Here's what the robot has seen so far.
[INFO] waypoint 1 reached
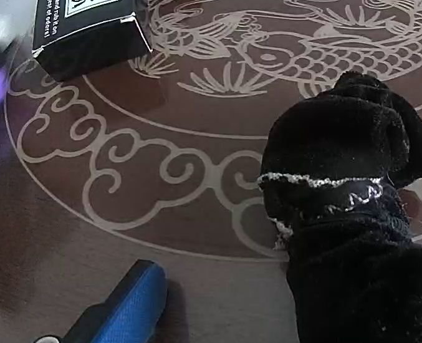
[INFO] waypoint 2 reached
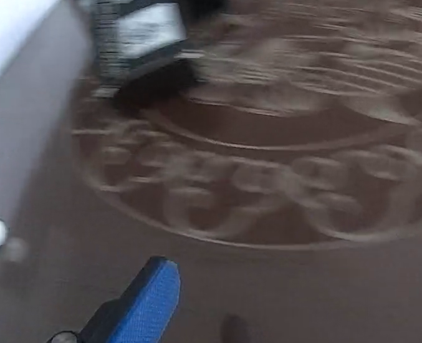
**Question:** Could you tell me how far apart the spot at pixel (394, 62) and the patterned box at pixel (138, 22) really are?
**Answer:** 5.8 inches

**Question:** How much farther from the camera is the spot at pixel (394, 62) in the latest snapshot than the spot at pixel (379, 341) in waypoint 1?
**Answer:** 4.6 inches

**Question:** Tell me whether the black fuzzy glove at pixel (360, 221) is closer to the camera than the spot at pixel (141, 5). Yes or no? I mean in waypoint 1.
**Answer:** Yes

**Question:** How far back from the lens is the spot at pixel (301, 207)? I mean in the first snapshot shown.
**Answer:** 3.8 inches

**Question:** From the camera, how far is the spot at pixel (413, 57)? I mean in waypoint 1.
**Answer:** 6.2 inches

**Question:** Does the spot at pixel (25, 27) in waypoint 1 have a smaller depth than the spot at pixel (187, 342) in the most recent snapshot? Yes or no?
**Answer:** No

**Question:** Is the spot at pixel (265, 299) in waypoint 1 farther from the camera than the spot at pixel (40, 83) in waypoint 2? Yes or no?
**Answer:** No

